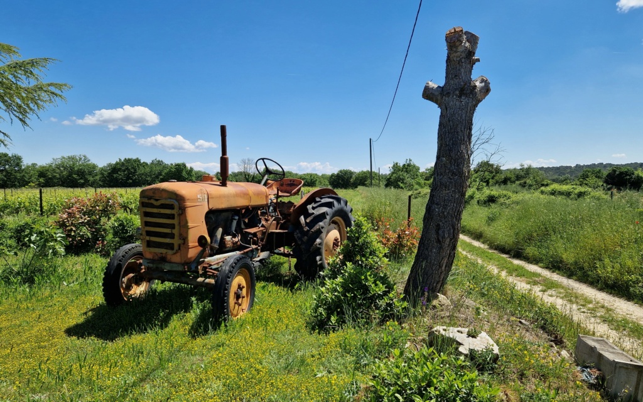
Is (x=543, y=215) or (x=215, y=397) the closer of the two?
(x=215, y=397)

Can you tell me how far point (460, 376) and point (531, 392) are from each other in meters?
0.80

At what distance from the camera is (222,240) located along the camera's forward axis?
4027 mm

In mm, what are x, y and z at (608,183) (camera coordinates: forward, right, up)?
(25984, 24220, 1509)

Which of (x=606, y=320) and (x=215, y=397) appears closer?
(x=215, y=397)

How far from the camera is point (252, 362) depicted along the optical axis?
2521 mm

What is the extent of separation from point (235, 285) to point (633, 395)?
3.67 metres

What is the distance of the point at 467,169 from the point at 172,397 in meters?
3.55

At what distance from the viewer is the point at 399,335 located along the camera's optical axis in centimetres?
280

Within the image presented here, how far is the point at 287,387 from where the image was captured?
223cm

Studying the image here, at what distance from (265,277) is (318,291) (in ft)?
5.42

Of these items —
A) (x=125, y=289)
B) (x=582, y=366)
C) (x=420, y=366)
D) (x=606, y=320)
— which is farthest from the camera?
(x=606, y=320)

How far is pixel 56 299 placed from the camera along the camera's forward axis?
4.23 m

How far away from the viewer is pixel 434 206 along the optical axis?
3.61 metres

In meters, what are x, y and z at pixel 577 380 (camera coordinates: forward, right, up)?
(2.43, 2.02, -1.42)

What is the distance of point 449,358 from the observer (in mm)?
2471

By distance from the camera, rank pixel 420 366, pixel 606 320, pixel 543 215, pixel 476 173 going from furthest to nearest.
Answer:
pixel 476 173, pixel 543 215, pixel 606 320, pixel 420 366

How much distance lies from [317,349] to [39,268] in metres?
5.31

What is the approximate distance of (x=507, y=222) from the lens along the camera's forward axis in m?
10.3

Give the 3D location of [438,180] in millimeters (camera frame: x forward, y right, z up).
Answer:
(3621, 1376, 240)

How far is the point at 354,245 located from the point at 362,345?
1544 mm

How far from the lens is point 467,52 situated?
358cm

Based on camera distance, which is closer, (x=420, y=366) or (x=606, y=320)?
(x=420, y=366)
